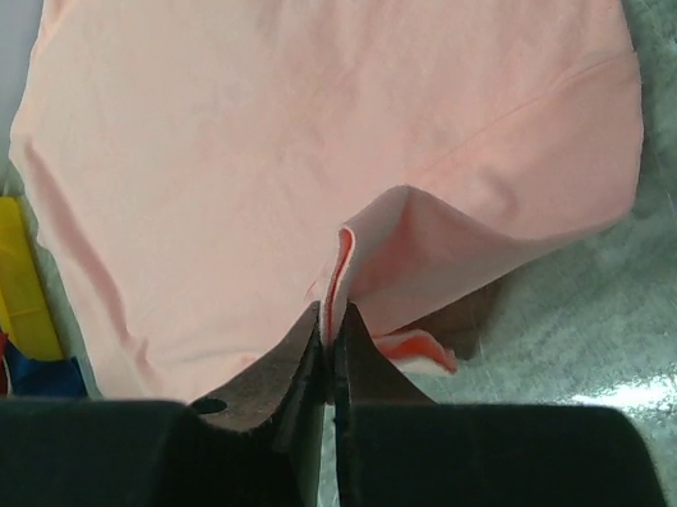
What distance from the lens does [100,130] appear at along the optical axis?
484 mm

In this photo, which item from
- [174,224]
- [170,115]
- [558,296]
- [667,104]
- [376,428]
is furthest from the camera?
[174,224]

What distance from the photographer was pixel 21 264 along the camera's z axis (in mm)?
691

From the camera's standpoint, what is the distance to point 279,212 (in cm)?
31.9

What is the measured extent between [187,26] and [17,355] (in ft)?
1.627

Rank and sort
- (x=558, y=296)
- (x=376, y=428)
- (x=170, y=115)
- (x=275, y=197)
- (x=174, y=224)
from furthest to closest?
(x=174, y=224) → (x=170, y=115) → (x=275, y=197) → (x=558, y=296) → (x=376, y=428)

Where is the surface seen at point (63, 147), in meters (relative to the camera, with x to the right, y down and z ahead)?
(-0.305, -0.117, 0.560)

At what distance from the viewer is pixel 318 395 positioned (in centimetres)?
8.2

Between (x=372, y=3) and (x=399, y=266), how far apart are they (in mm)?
155

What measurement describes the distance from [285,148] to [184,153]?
11.9 centimetres

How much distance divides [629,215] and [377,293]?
10.3 centimetres

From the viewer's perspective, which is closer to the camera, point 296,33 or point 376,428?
point 376,428

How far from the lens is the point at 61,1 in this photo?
0.496 metres

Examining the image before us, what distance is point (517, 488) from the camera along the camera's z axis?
30 mm

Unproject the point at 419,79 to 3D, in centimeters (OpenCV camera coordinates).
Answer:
(3.8, -8.1, 23.2)

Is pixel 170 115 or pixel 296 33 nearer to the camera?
pixel 296 33

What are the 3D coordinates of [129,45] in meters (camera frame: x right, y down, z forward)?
(-0.173, -0.172, 0.417)

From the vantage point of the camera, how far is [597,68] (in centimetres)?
17.9

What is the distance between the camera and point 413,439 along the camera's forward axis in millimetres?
32

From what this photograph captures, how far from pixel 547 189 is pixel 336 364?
0.131 metres

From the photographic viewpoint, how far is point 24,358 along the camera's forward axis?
2.068ft

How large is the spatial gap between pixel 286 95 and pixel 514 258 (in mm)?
173

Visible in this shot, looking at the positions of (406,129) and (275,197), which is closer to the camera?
(406,129)
